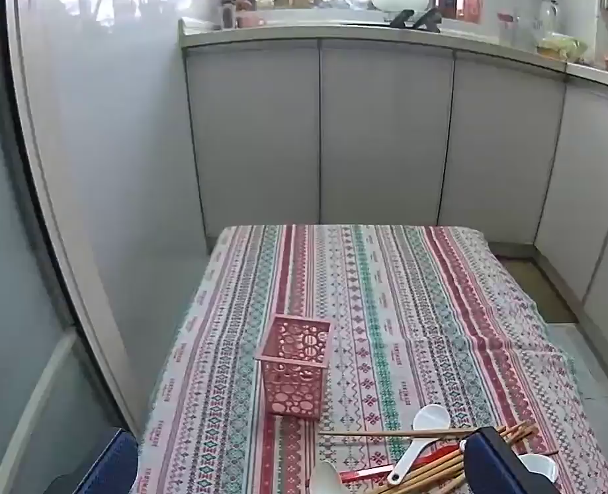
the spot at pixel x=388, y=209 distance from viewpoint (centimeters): 135.4
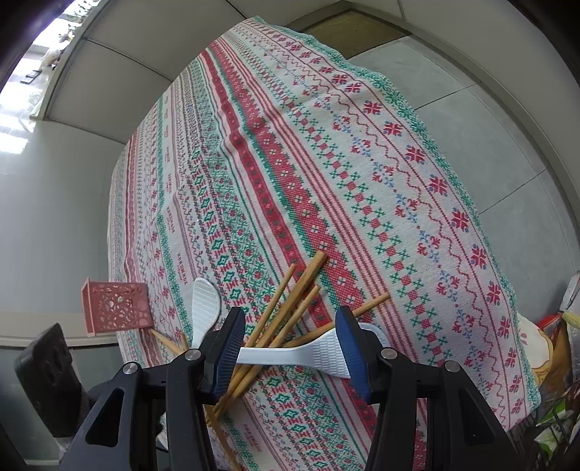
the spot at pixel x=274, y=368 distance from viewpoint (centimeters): 18.0
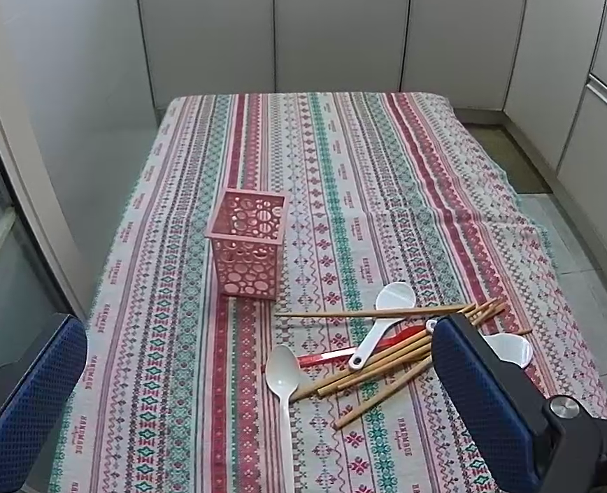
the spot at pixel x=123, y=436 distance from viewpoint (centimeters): 36.2
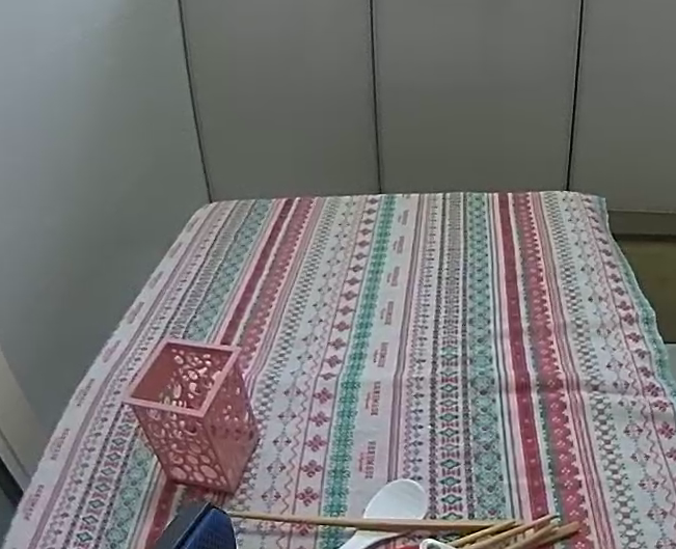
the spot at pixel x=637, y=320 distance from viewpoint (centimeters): 63.6
